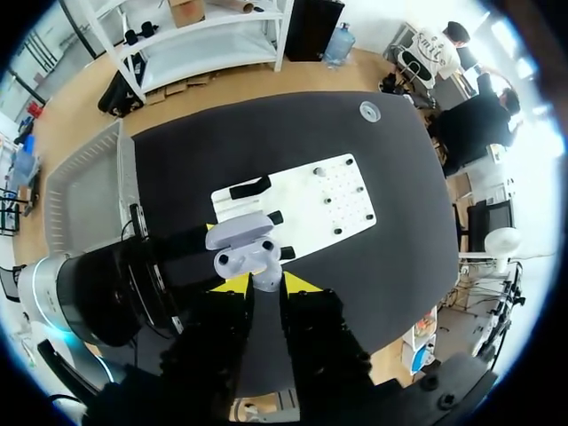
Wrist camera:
the pale earbud seen at x=267, y=278 z distance from camera - 10.4 cm
range to the case seen at x=241, y=251 - 12.9 cm
camera distance the spot at pixel x=248, y=96 minus the spot at pixel x=248, y=181 - 84.6 cm
the spot at pixel x=209, y=74 distance to camera - 114.4 cm
the spot at pixel x=327, y=178 camera range - 35.1 cm
depth at the spot at pixel x=201, y=79 - 112.4 cm
